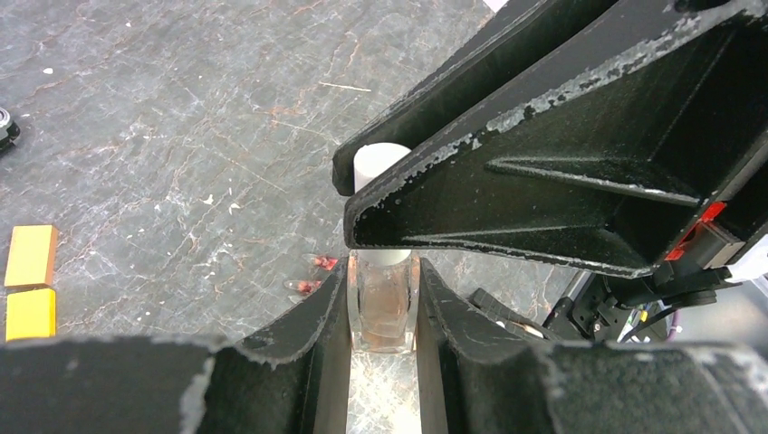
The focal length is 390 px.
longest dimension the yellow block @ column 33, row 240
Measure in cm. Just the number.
5.0

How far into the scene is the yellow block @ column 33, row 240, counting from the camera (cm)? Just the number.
31.6

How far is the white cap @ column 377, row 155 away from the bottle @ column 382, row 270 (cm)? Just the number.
3.4

